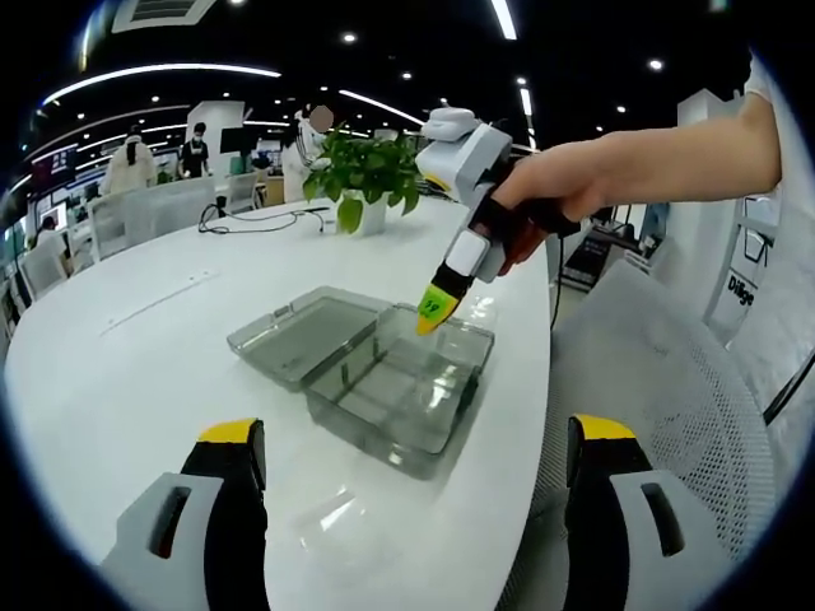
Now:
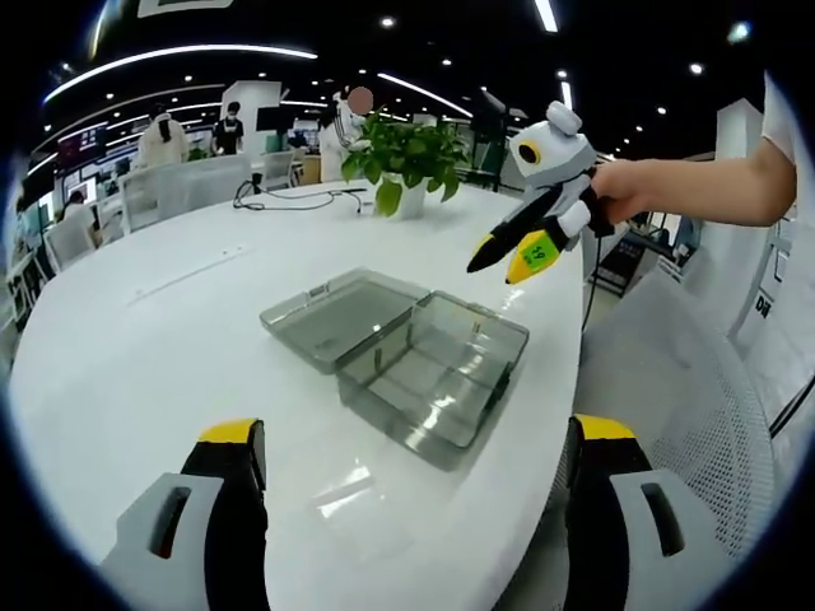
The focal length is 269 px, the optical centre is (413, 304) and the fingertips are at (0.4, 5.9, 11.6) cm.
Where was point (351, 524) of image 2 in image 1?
[335, 540]
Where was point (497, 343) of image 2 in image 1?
[463, 348]
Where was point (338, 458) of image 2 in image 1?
[312, 476]
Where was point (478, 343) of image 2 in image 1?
[445, 350]
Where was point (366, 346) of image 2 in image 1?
[331, 362]
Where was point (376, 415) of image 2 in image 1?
[347, 430]
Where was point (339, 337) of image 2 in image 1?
[305, 356]
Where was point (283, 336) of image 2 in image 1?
[251, 358]
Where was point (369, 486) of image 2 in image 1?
[348, 502]
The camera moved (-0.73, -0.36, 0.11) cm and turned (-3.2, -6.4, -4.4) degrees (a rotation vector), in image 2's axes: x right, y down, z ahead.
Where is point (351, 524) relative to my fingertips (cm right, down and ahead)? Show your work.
Match in image 1: (335, 540)
Lens distortion: too large to triangulate
Depth by eye: about 12.7 cm
Right of the camera: about -4.0 cm
Down from the camera: about 14.2 cm
Offset = (right, down, depth) - fingertips = (-4.0, 14.2, 12.7) - (0.4, 5.9, 11.6) = (-4.4, 8.3, 1.1) cm
Between the fingers? no
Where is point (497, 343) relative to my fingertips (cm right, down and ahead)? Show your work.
Match in image 1: (463, 348)
Lens distortion: small
Corrected for the turn = (463, 348) rotated by (3.2, 6.4, 4.4) degrees = (491, 339)
Parallax in x = 491 - 497 = -6 px, too small to triangulate
Depth by eye: about 27.6 cm
Right of the camera: about 8.9 cm
Down from the camera: about 4.1 cm
Offset = (right, down, depth) - fingertips = (8.9, 4.1, 27.6) - (0.4, 5.9, 11.6) = (8.5, -1.8, 16.0) cm
Between the fingers? no
